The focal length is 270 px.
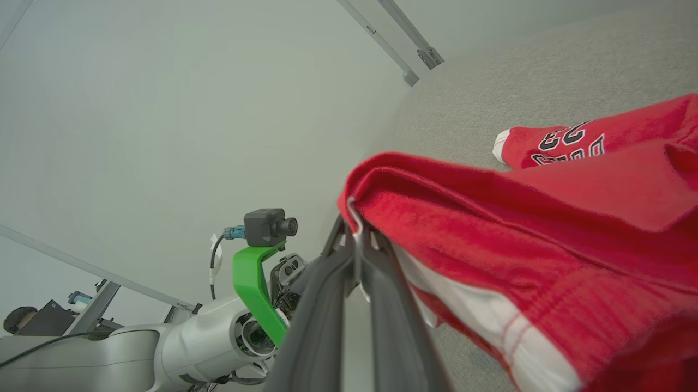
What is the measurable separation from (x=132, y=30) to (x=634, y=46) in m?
1.024

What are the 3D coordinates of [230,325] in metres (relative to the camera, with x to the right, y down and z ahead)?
(-0.110, 0.123, 0.249)

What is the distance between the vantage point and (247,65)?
2.720ft

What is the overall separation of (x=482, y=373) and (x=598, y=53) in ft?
1.087

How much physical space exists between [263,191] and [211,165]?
17.9 cm

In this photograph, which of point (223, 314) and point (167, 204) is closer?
point (223, 314)

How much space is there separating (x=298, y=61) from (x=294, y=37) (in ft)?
0.239

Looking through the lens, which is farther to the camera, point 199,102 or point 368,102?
point 368,102

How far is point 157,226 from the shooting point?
818 mm

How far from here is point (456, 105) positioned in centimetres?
41.6

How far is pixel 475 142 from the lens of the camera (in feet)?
1.099

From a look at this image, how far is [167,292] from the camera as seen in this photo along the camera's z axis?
867 mm

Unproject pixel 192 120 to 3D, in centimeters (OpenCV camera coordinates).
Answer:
(-47.0, -22.1, 80.2)

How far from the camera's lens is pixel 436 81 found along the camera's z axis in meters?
0.531

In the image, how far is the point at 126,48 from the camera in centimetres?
70.7

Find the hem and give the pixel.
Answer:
(362, 210)

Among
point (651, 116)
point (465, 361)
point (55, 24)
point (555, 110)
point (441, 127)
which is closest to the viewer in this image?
point (651, 116)

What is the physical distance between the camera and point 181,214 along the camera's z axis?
0.835m
